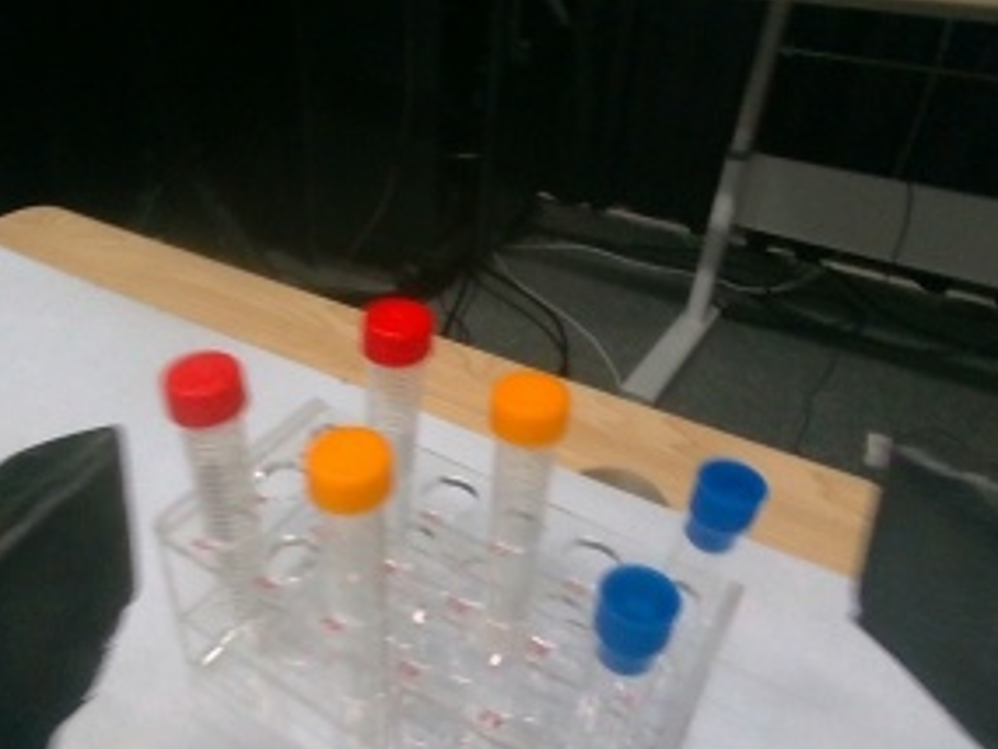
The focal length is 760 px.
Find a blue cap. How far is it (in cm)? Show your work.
Location: (635, 617)
Edges: (615, 671), (649, 568)
Span in pixels = √((649 − 615)² + (671 − 568)²) = 108 px
True span ≈ 2.2 cm
Distance from the camera = focal length × true span / span in pixels = 760 × 2.2 / 108 = 15.5 cm
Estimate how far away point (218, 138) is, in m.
1.56
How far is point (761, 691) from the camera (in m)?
0.27
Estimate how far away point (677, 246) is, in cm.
204.3
